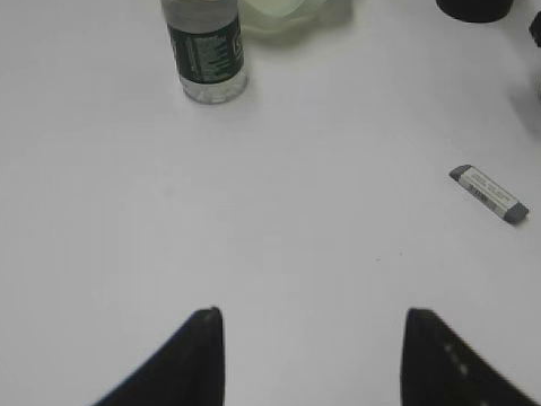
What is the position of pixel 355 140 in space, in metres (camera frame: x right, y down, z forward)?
(0.071, -0.053, 0.462)

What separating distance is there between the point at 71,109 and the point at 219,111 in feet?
0.423

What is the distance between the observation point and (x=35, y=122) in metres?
0.489

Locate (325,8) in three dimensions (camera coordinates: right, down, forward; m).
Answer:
(0.057, -0.201, 0.573)

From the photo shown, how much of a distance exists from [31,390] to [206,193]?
0.579ft

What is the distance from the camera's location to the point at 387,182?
1.422 ft

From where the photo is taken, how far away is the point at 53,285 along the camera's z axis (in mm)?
393

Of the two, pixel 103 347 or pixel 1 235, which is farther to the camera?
pixel 1 235

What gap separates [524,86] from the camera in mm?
492

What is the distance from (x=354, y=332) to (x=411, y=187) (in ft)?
0.429

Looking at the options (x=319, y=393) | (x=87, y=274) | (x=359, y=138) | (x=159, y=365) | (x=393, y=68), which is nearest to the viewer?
(x=159, y=365)

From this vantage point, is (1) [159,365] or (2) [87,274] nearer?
(1) [159,365]

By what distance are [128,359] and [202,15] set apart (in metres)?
0.253

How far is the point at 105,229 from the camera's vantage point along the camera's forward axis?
1.376 feet

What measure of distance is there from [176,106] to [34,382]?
0.249 metres

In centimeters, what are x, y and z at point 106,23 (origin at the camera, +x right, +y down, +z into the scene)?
(-16.4, -18.1, 57.1)

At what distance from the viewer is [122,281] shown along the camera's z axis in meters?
0.392

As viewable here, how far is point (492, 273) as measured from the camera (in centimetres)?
38.2

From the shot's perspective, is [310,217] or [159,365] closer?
[159,365]

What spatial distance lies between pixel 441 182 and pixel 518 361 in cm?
14.7

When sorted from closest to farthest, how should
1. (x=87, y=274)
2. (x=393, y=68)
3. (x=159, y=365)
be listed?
(x=159, y=365) → (x=87, y=274) → (x=393, y=68)

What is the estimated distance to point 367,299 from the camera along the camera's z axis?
0.374 m

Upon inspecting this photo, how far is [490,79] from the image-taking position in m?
0.499
